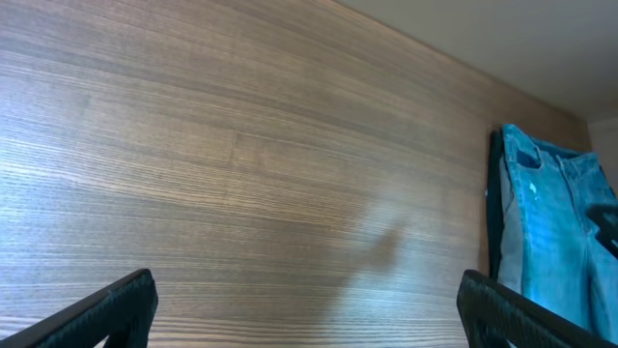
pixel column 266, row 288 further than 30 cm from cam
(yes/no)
Yes
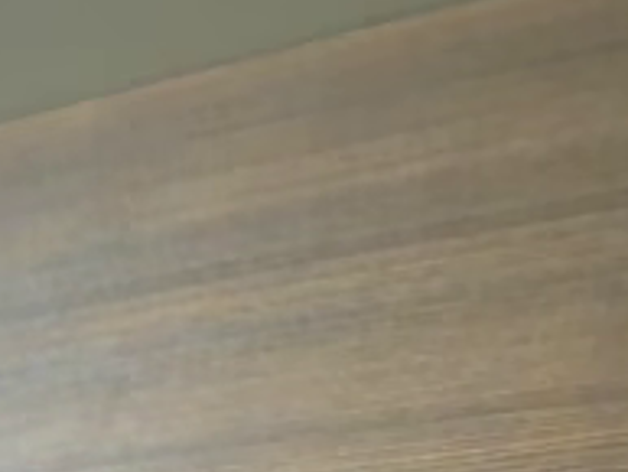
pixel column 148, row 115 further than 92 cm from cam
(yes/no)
No
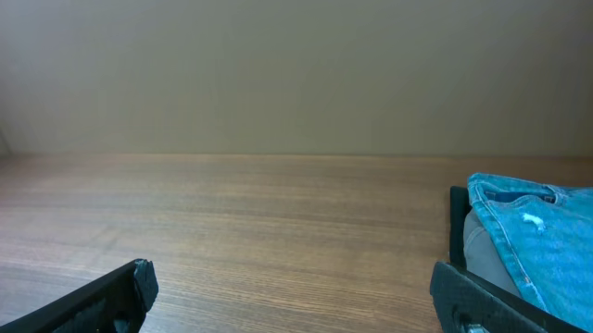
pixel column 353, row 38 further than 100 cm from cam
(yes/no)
No
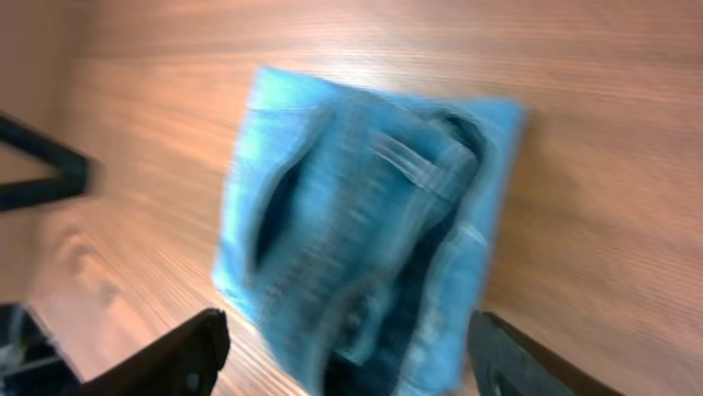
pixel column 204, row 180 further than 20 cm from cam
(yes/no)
Yes
